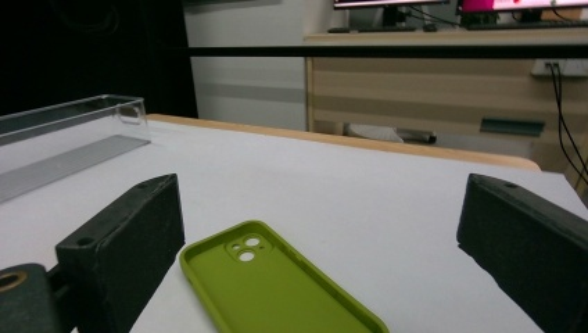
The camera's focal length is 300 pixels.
### Pixel (x=530, y=111) — depth? A rough figure will do. Reply in plain English.
Depth: 1.20 meters.

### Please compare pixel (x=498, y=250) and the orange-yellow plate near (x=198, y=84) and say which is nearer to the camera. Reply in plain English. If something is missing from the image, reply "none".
none

### Point to the green phone case, then give the depth in m. If something is missing from the image, reply "none".
(x=276, y=290), 0.21 meters

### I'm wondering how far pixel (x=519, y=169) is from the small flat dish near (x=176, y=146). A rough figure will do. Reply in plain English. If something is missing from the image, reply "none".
none

### Which lies at a shorter distance from the camera: pixel (x=247, y=60) or pixel (x=501, y=72)? Reply in plain English.
The nearer one is pixel (x=501, y=72).

